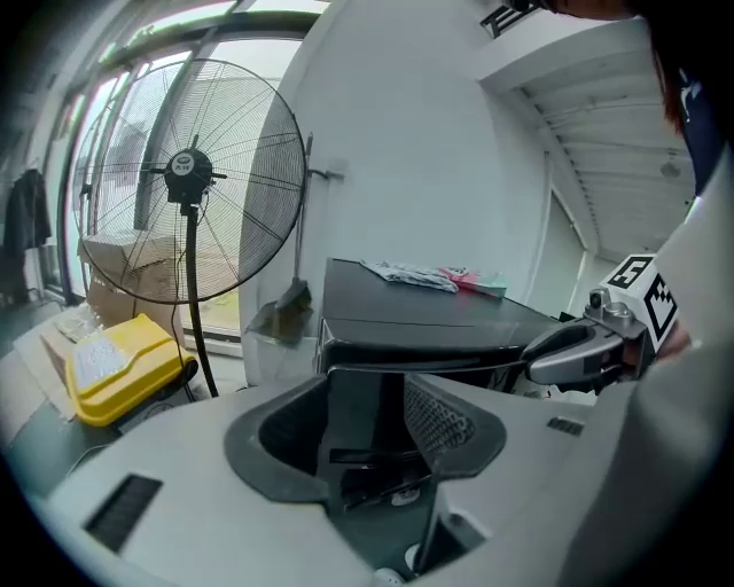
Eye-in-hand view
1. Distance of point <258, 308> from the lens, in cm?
76.3 cm from the camera.
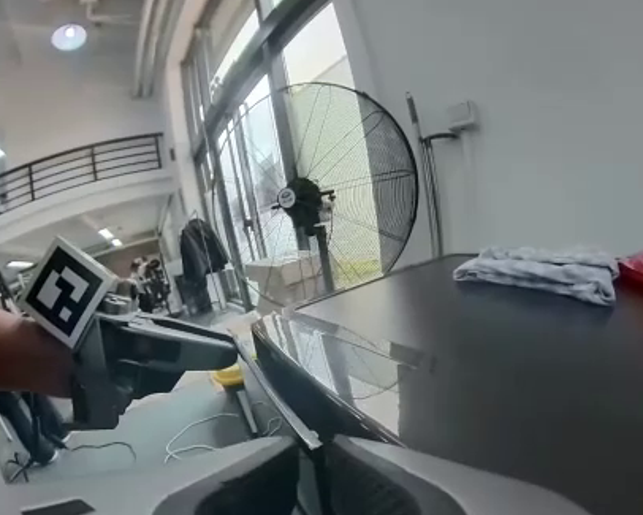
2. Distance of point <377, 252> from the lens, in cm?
98.6 cm from the camera.
